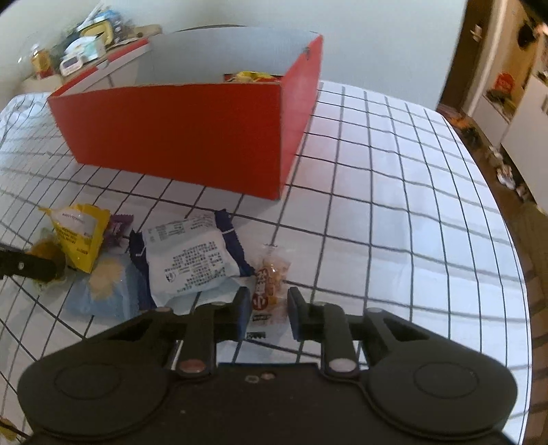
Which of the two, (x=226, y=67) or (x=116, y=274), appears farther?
(x=226, y=67)

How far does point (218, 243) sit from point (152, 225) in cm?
7.5

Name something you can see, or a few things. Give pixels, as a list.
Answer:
- small clear snack packet [271, 291]

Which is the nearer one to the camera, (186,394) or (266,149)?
(186,394)

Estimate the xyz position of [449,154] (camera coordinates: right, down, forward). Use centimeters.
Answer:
(25.6, -11.2, 28.2)

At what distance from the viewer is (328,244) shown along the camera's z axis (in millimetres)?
197

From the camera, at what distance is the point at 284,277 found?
175 mm

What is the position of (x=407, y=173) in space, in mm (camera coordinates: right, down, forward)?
(155, -66, 250)

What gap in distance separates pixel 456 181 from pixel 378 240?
16.4 centimetres

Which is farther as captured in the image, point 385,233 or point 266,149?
point 385,233

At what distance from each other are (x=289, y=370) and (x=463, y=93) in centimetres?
321.1

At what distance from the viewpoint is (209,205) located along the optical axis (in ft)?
0.720

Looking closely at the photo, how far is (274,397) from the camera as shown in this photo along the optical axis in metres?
0.047

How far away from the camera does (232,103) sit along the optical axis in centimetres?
14.6

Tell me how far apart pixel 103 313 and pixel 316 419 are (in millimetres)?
171

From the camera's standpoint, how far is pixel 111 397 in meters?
0.039

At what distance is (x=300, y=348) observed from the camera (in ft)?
0.497

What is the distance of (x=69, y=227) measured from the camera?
0.155 meters
